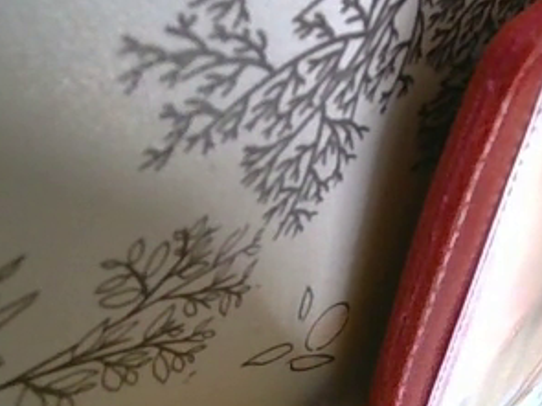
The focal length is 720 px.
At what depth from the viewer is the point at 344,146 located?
6.5 centimetres

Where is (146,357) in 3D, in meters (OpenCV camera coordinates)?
(-0.011, 0.013, 0.062)

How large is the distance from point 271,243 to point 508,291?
1.57 inches

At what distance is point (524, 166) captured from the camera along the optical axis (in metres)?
0.071

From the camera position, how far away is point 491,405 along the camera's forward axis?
12.3cm

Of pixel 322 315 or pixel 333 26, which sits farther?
pixel 322 315

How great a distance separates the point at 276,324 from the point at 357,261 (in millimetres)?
12

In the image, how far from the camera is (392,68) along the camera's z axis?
2.52 inches

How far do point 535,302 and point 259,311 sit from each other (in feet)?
0.171

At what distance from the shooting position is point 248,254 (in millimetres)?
64

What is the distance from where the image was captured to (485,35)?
7.3cm

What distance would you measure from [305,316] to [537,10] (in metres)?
0.039

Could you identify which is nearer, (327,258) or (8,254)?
(8,254)

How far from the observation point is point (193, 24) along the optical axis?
4.6 cm

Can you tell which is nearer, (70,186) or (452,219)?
(70,186)

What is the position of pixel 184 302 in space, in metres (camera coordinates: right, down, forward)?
(-0.007, 0.008, 0.061)

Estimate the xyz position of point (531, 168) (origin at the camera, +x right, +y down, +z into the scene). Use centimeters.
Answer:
(2.7, -0.4, 7.3)

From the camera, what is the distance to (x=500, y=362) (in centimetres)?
10.9

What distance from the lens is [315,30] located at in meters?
0.054
